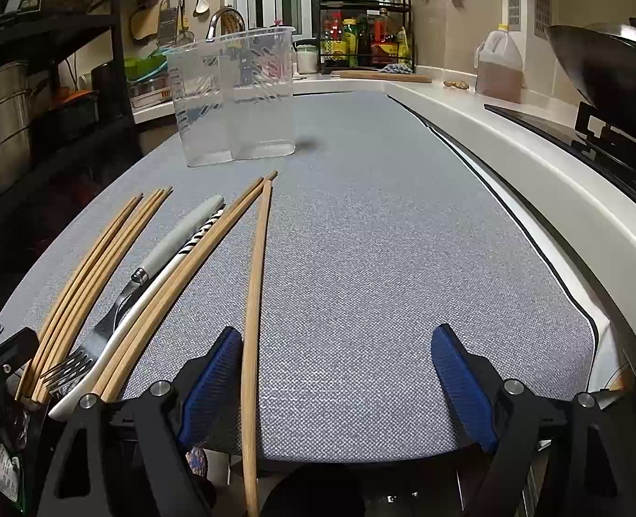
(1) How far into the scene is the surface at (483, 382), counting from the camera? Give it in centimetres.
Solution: ~7.0 centimetres
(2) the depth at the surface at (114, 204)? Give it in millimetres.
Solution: ~259 millimetres
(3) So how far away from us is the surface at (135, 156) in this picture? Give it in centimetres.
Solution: ~77.3 centimetres
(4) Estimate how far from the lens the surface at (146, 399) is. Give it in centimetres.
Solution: ~6.5 centimetres
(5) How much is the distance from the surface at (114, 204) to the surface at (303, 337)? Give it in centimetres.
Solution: ~28.2 centimetres
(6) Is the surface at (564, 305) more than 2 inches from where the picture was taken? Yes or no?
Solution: yes
